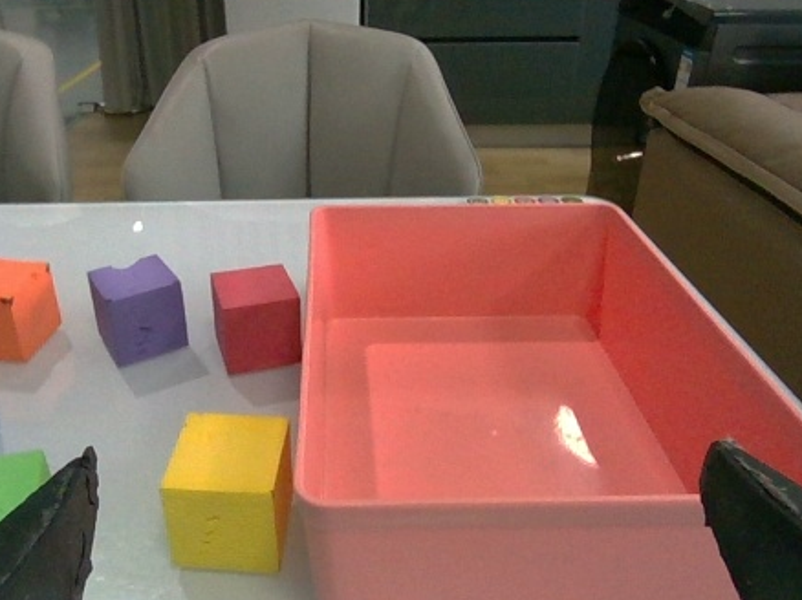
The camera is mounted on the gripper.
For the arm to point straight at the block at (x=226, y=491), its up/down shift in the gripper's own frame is 202 mm down.
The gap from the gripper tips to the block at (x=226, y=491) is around 289 mm.
